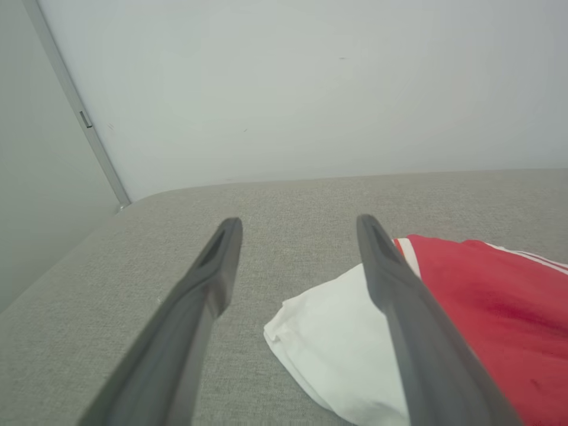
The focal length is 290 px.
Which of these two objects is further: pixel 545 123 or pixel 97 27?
pixel 97 27

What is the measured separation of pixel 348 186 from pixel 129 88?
51.0 centimetres

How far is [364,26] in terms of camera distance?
48.0 centimetres

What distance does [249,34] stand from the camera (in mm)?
523

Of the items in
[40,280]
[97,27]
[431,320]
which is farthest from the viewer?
[97,27]

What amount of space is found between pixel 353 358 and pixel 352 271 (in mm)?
73

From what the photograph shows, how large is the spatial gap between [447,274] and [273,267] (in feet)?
0.507

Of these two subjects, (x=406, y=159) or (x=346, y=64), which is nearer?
(x=346, y=64)

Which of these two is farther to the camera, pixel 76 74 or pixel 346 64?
pixel 76 74

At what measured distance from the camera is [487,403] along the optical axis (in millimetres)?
46

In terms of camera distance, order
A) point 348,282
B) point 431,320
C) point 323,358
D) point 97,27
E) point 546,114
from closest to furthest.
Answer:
1. point 431,320
2. point 323,358
3. point 348,282
4. point 546,114
5. point 97,27

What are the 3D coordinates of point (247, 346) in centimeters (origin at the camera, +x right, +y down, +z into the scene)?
(-2.6, 9.9, 22.1)

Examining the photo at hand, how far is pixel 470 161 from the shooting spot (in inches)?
22.04

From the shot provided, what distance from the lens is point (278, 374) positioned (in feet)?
0.652

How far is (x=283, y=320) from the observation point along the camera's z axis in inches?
9.09

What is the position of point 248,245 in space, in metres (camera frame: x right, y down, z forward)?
(-0.037, 0.035, 0.322)

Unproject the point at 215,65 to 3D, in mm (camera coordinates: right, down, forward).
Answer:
(-131, -286, 564)

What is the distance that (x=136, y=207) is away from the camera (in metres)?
0.490

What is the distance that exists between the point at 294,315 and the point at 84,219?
61.0 centimetres

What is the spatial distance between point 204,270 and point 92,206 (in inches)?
28.20

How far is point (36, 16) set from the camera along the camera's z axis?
0.550 meters

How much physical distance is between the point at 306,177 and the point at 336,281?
0.433m

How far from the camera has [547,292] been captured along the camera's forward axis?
0.184m
